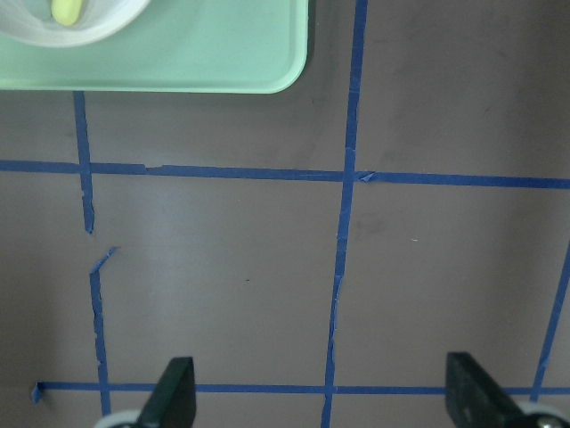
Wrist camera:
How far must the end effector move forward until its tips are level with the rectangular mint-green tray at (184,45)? 21.8 centimetres forward.
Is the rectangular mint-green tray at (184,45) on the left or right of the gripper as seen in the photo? Should be left.
